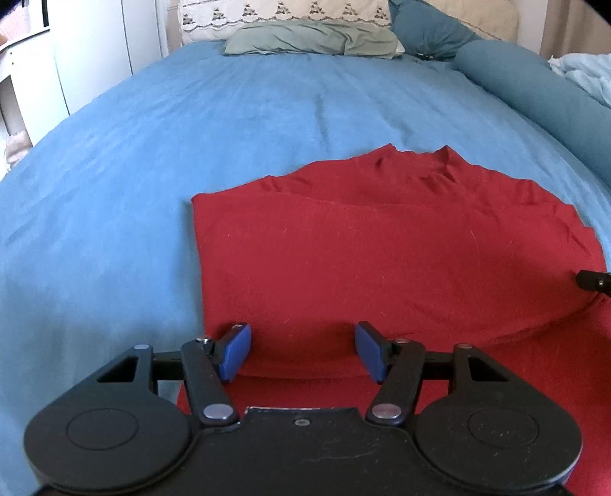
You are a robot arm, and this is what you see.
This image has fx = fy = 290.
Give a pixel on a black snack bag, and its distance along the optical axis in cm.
The camera can't see the black snack bag from here.
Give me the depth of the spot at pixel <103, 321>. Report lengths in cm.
Approximately 15.0 centimeters.
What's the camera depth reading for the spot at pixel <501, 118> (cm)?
Maybe 45.1 centimeters.
